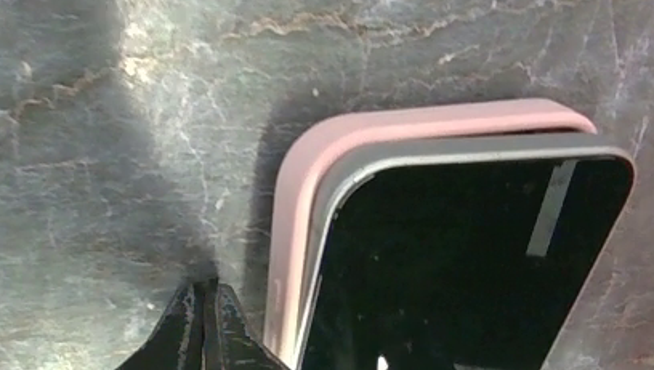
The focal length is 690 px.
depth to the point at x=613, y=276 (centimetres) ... 21.2
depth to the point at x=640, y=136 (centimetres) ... 18.8
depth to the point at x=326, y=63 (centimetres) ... 13.7
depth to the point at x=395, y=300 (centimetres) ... 15.5
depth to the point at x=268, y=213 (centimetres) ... 14.7
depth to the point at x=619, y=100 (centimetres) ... 17.8
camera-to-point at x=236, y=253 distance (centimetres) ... 14.8
